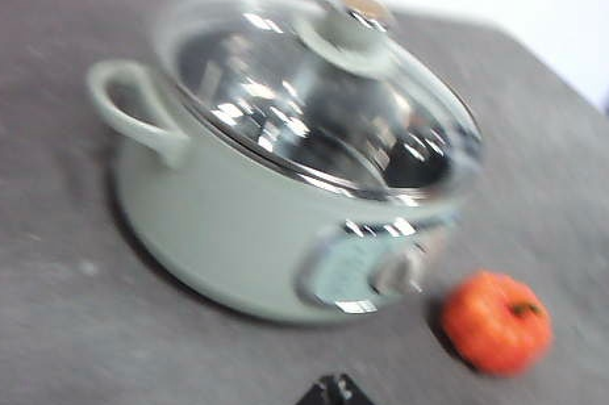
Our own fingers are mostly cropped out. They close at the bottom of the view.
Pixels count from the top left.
Operator: Say how far the tool tip is from the orange pumpkin.
[A] 28.3 in
[B] 13.4 in
Robot: [B] 13.4 in
Operator: What's the approach-axis offset to the pot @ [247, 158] from the fingertips?
[A] 8.4 in
[B] 15.9 in
Robot: [A] 8.4 in
Operator: Which way is the pot from the fingertips, left or right, and how far?
[A] 1.9 in to the right
[B] 1.9 in to the left
Robot: [B] 1.9 in to the left
